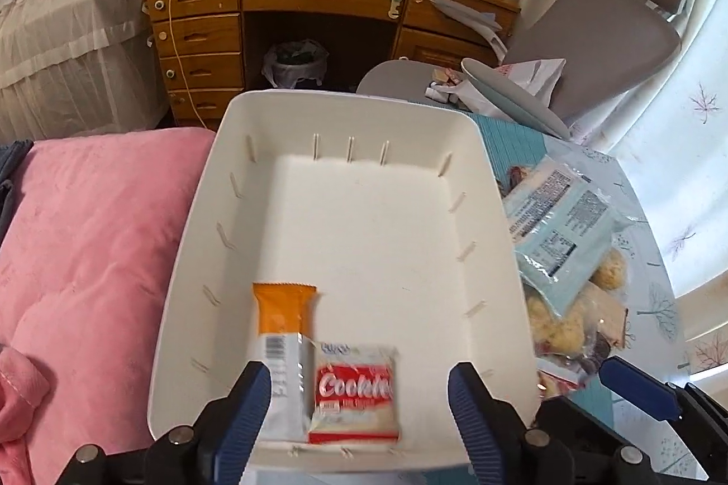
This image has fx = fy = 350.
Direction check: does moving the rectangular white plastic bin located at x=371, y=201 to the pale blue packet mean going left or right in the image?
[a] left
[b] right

b

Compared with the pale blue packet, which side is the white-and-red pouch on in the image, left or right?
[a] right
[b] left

b

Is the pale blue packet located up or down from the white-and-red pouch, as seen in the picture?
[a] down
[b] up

b

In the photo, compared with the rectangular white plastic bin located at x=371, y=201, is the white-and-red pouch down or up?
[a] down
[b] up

a

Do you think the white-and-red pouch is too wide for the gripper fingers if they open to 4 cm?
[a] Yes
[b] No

a

